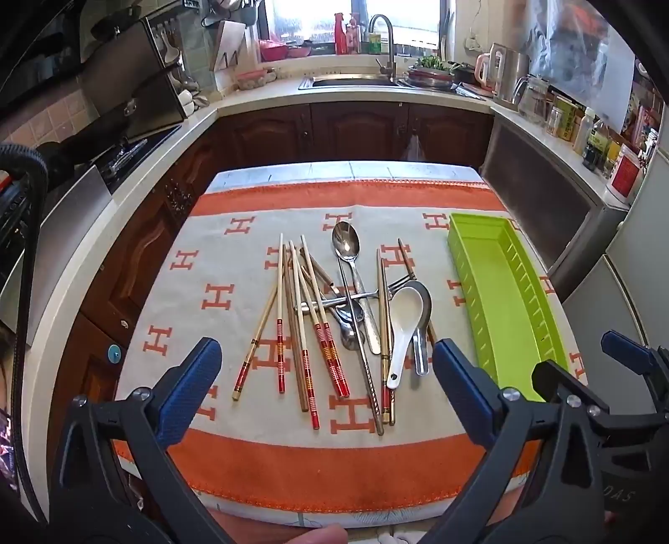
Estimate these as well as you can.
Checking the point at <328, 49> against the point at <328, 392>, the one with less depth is the point at <328, 392>.
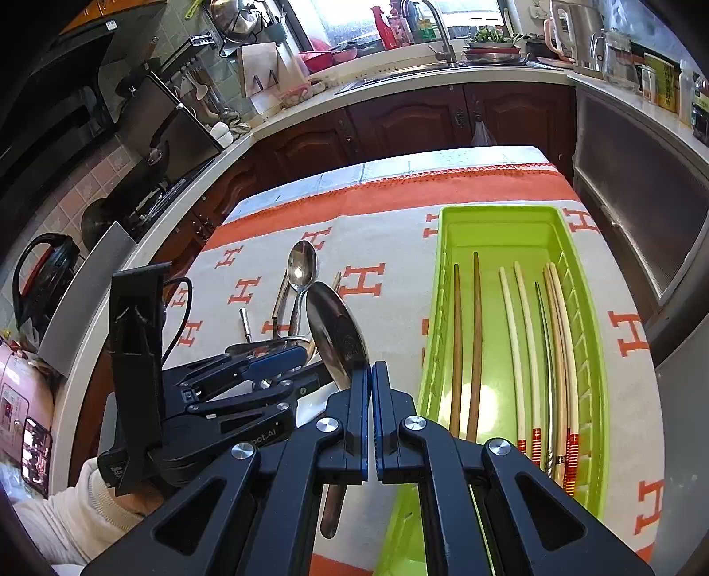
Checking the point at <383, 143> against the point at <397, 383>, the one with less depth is the point at <397, 383>.
